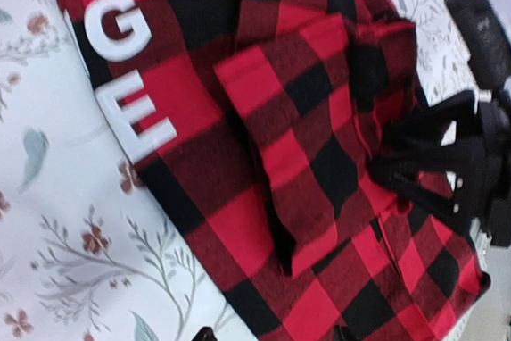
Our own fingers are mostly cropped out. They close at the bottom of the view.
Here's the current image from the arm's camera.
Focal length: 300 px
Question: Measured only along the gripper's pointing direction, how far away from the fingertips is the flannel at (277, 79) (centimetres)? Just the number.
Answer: 8.5

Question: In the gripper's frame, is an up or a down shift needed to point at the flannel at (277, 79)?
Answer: up

